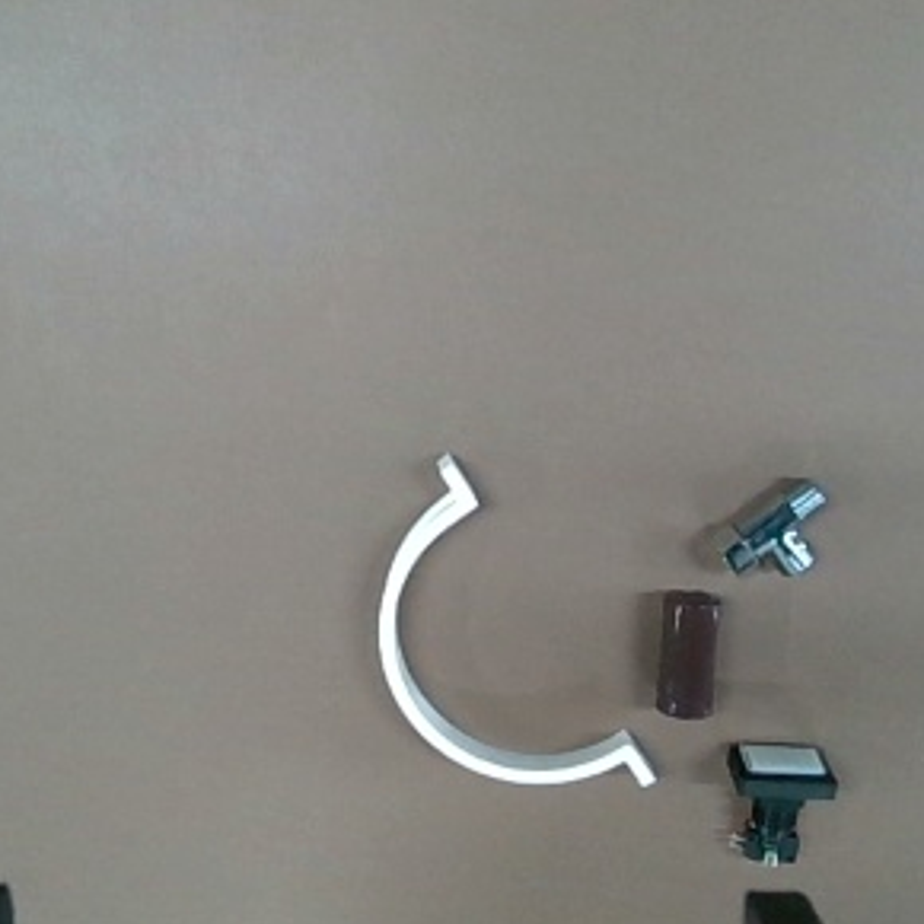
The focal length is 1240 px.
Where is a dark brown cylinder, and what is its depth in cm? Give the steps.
Location: (689, 616)
Endpoints: (684, 719), (693, 591)
Size in pixels = sqrt((693 - 684)^2 + (719 - 591)^2) = 128 px
Real size ≈ 6.6 cm
Depth = focal length * real size / size in pixels = 1240 * 6.6 / 128 = 63.9 cm
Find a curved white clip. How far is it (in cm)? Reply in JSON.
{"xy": [619, 750], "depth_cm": 64.3}
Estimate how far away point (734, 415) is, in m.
0.63
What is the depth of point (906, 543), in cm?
64.0
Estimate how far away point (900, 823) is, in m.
0.67
